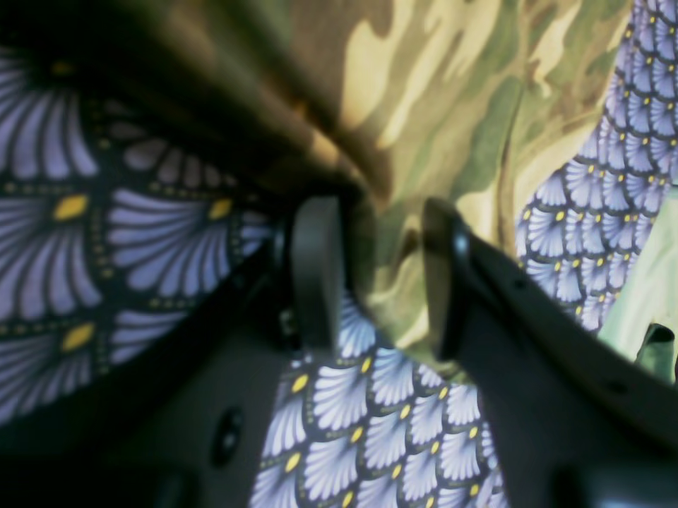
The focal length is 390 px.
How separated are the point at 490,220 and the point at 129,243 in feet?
0.410

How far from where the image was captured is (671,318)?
0.479 meters

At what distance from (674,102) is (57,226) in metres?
0.382

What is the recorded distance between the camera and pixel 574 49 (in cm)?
16.6

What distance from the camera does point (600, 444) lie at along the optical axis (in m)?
0.050

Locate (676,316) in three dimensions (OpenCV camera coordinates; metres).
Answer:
(0.477, 0.089, 0.494)

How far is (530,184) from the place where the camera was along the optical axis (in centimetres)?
16.8

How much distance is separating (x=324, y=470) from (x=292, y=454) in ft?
0.064

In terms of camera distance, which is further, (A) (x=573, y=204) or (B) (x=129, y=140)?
(A) (x=573, y=204)

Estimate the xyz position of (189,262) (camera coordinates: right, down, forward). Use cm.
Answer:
(-3.7, 0.2, 10.3)

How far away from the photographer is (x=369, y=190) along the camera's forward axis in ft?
0.357

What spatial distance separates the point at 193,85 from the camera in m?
0.085

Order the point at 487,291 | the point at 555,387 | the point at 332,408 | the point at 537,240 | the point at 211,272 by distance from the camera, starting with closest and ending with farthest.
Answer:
the point at 555,387 → the point at 487,291 → the point at 211,272 → the point at 332,408 → the point at 537,240

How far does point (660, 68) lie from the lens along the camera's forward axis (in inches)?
10.10

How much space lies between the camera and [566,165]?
208 millimetres

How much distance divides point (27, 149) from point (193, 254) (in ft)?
0.124

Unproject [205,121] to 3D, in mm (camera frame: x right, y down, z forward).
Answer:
(-29, -30, 91)

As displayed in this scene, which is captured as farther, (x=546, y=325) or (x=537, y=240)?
(x=537, y=240)

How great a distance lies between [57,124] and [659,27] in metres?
0.359

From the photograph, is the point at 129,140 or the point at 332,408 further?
the point at 332,408

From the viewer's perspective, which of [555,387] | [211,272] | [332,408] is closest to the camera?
[555,387]

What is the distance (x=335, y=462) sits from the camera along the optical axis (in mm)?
150

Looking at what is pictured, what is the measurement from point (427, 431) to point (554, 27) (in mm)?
192
